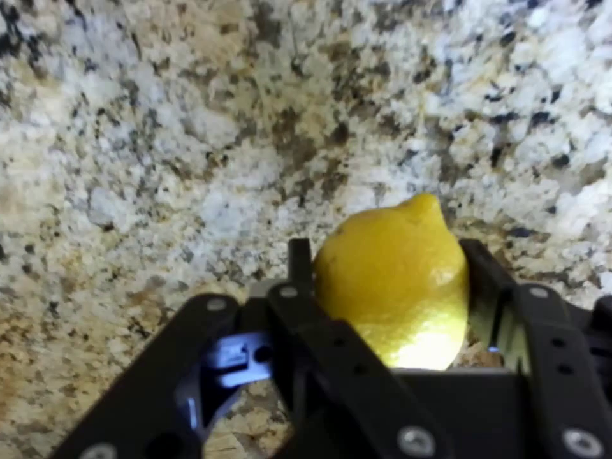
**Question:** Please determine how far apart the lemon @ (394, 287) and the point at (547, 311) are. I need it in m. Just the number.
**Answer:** 0.041

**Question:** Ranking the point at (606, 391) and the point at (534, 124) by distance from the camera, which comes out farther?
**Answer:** point at (534, 124)

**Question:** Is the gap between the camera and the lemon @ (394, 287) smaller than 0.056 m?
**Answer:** No.

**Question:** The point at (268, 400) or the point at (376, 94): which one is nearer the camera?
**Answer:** point at (376, 94)

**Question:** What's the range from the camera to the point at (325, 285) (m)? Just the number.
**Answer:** 0.151

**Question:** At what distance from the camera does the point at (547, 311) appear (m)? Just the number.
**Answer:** 0.116

